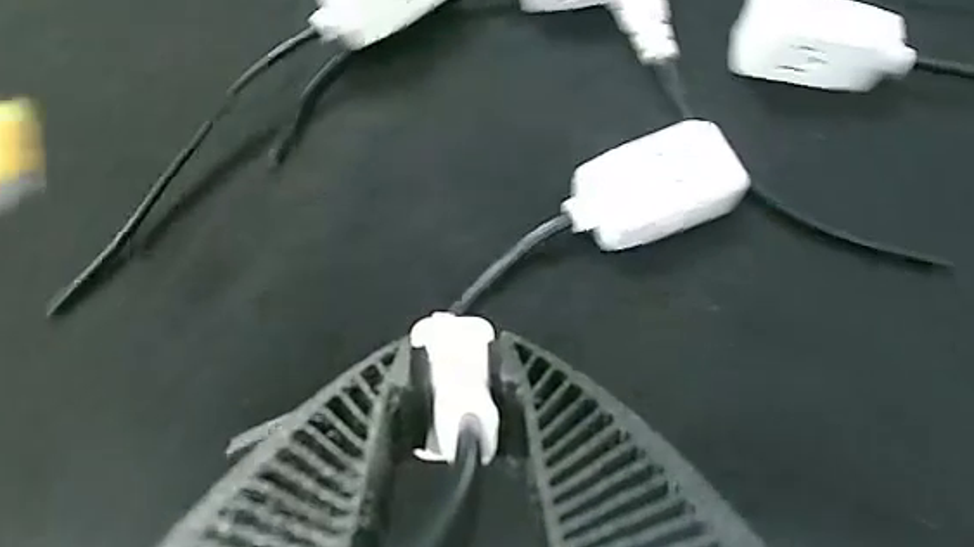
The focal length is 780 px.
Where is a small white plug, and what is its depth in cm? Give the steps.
Location: (673, 180)
Opposite edges: (572, 218), (735, 156)
Size in pixels = √((735 - 572)² + (218 - 156)²) = 174 px
Actual size ≈ 5.8 cm
Distance = focal length × actual size / size in pixels = 780 × 5.8 / 174 = 26.0 cm
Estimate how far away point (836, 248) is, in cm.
26.9
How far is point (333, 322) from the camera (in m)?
0.259
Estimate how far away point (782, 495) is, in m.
0.232
